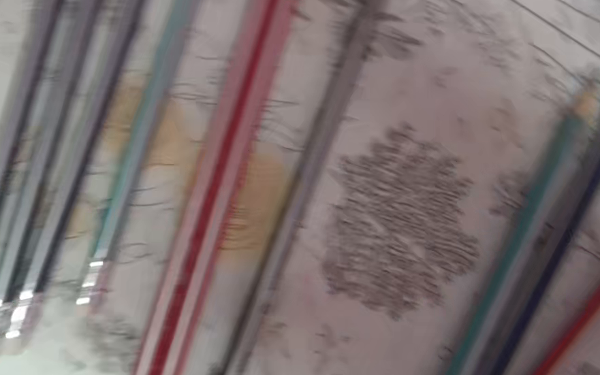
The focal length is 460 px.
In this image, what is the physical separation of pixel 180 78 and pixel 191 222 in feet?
0.15

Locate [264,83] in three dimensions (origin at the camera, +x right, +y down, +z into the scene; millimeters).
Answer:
(-13, -34, 160)

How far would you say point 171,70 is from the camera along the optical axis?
15.0cm

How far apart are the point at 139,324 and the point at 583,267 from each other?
16.3cm

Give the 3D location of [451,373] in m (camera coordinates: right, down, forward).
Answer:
(0.050, 0.061, 0.182)

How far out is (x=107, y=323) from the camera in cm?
14.4

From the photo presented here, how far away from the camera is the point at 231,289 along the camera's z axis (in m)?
0.16

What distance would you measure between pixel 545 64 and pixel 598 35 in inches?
0.97

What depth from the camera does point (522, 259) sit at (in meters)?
0.19

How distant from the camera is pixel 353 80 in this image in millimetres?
172

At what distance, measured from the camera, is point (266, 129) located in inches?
6.36

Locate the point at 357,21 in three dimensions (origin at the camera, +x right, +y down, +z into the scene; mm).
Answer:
(19, -56, 173)

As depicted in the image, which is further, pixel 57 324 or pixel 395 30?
pixel 395 30

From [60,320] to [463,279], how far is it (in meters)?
0.14

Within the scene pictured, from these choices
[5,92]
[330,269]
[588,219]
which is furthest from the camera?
[588,219]

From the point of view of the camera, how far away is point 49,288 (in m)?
0.14

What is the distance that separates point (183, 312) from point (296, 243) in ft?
0.15

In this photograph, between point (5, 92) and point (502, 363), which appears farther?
point (502, 363)

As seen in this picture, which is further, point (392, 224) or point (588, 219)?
point (588, 219)

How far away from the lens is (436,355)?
0.592ft

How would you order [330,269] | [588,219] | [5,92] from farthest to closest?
[588,219], [330,269], [5,92]

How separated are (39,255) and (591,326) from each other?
0.20 m

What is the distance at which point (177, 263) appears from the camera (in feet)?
0.48
